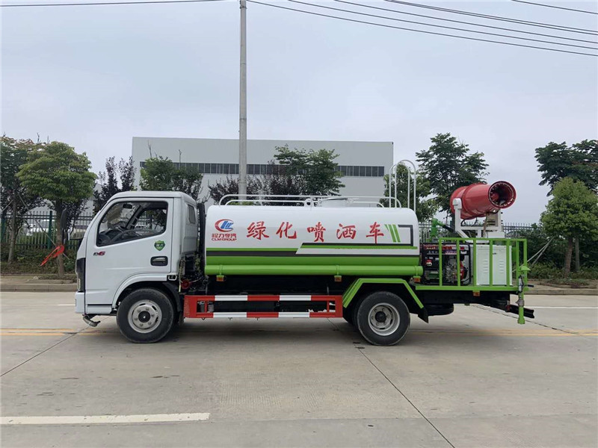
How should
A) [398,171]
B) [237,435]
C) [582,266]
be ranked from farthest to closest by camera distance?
1. [582,266]
2. [398,171]
3. [237,435]

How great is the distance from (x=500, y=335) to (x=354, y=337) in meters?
2.97

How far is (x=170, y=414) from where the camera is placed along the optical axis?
4395 mm

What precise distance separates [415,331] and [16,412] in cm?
674

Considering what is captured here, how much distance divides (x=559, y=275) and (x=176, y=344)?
1785 centimetres

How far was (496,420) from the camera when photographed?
4.37m

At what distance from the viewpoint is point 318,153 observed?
1981cm

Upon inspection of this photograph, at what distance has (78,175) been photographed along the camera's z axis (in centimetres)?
1563

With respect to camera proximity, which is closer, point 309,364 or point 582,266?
point 309,364

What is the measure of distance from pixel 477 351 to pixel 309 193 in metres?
12.3

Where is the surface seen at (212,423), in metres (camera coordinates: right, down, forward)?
(-0.83, 1.91, 4.17)

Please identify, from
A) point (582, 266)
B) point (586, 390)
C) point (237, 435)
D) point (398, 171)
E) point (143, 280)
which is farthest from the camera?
point (582, 266)

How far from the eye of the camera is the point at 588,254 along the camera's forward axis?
66.4 ft

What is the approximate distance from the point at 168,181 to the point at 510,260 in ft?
47.9

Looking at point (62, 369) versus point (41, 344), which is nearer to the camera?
point (62, 369)

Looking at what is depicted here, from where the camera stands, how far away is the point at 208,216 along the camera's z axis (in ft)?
23.3

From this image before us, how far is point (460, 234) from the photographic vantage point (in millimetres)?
7805

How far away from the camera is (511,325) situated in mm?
9711

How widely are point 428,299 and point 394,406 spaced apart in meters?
3.16

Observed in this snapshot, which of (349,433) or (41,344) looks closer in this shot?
(349,433)

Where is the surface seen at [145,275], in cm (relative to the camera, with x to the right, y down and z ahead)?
(-248, 84, 705)

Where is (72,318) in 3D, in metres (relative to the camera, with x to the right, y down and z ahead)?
(-4.89, 2.04, 9.40)

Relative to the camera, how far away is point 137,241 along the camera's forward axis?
709 centimetres
